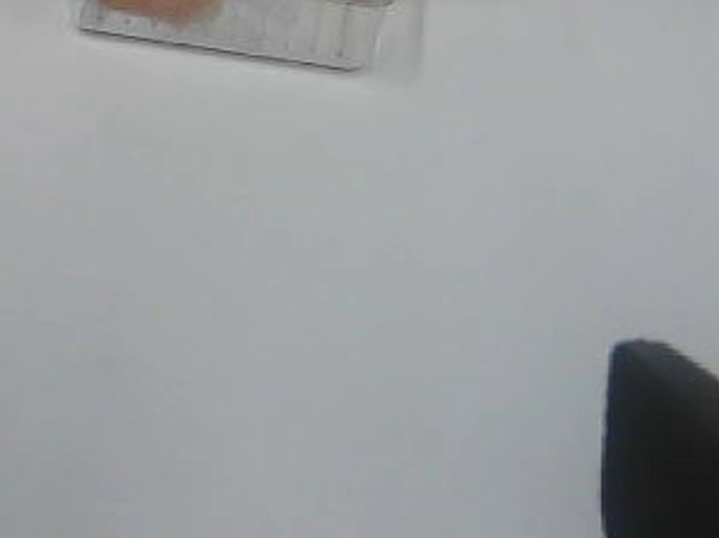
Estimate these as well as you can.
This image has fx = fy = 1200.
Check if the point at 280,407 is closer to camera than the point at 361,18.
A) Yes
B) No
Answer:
A) Yes
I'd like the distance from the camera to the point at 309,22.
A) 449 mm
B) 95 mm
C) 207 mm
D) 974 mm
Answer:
A) 449 mm
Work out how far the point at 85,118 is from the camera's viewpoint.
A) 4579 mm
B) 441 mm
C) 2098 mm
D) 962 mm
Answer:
B) 441 mm
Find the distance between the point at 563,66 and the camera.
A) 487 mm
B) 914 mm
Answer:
A) 487 mm
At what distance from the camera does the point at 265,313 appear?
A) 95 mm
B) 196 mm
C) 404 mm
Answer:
C) 404 mm
